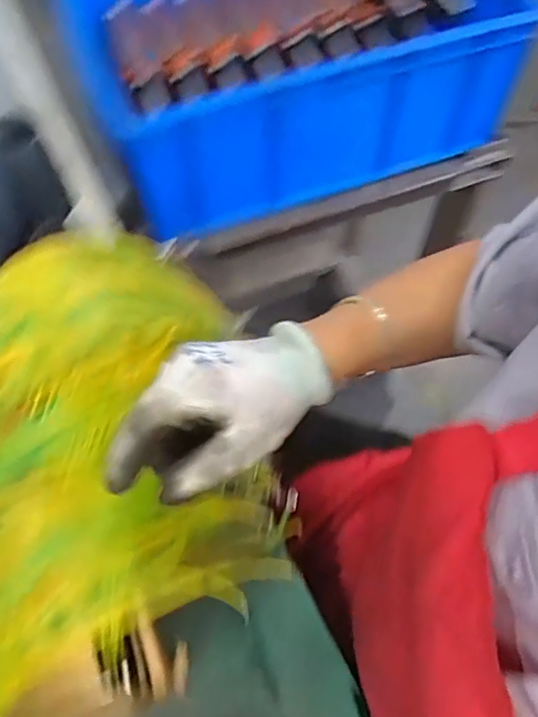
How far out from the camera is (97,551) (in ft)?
1.15

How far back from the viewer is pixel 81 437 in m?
0.38

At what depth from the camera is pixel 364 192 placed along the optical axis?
725mm

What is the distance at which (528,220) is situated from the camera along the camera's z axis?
34.8cm

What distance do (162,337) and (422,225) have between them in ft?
3.60

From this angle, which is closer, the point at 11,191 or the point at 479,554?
the point at 479,554

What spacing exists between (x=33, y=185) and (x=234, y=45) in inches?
12.41

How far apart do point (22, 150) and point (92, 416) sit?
48.4cm

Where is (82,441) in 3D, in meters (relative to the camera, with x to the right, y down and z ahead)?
(-0.135, 0.062, 0.379)

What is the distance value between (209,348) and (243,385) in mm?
31

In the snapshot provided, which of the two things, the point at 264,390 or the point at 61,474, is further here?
the point at 61,474

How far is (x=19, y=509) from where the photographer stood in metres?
0.36

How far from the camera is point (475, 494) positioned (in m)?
0.25

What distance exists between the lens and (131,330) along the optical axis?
451mm

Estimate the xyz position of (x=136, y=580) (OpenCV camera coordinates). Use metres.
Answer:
(-0.090, 0.152, 0.351)

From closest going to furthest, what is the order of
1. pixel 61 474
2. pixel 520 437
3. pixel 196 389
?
pixel 520 437 → pixel 196 389 → pixel 61 474

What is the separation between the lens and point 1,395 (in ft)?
1.32

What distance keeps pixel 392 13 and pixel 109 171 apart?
1.232ft

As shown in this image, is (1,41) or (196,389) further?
(1,41)

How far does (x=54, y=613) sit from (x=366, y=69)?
585 mm

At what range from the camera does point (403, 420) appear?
638 mm

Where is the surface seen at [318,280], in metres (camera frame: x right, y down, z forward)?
(0.122, -0.185, 1.349)

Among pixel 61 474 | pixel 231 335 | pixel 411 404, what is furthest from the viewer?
pixel 411 404
